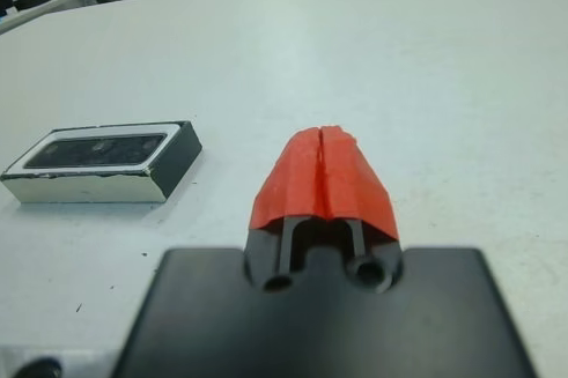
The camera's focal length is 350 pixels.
Q: From the image, estimate how long the box at (105, 171) really is. Reply in plain English.
A: At full length, the box at (105, 171) measures close to 111 mm.
Q: Where along the depth axis is the box at (105, 171), counting from the camera? Reply in plain English.
A: Seen from the camera, the box at (105, 171) lies at a depth of 179 mm.
